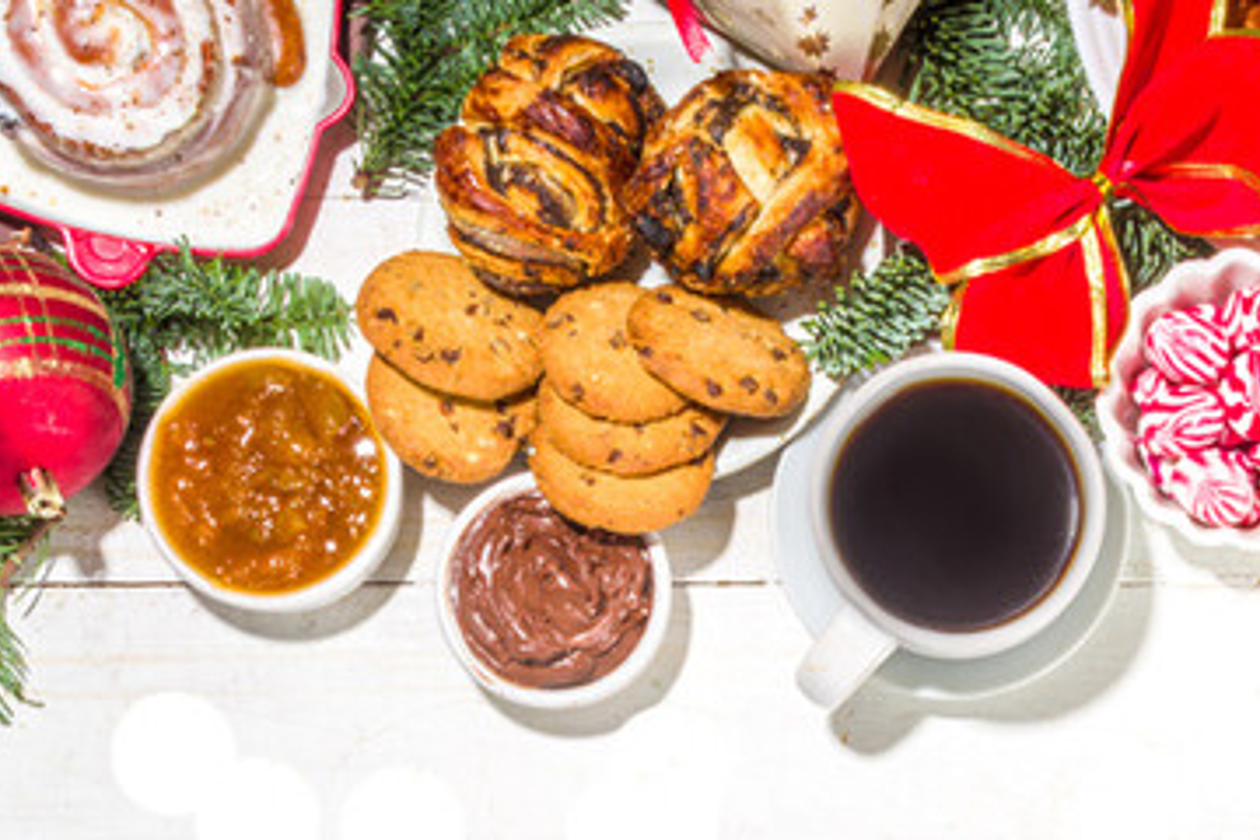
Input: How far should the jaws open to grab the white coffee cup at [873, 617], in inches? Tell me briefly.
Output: Maybe 4 inches.
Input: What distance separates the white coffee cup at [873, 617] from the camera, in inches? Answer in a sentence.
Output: It's roughly 24 inches from the lens.
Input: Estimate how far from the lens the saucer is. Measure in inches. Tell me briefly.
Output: Around 26 inches.
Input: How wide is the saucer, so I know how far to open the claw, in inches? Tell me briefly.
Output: Roughly 4 inches.
